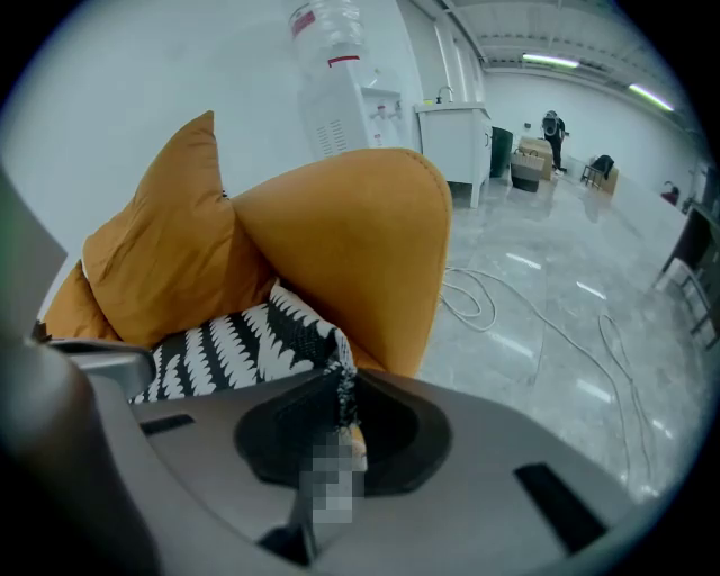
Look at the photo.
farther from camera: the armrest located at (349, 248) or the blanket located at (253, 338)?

The blanket

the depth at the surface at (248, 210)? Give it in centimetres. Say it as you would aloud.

Twenty centimetres

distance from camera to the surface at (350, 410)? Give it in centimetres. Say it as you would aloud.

Ten centimetres

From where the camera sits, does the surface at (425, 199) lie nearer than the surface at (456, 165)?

Yes

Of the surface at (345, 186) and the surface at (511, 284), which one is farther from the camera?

The surface at (511, 284)

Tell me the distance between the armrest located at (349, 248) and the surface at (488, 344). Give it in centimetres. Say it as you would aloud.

Sixty centimetres

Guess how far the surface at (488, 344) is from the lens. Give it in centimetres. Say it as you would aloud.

Forty-five centimetres

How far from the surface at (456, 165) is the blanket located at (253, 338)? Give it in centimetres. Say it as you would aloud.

One hundred fifty-nine centimetres

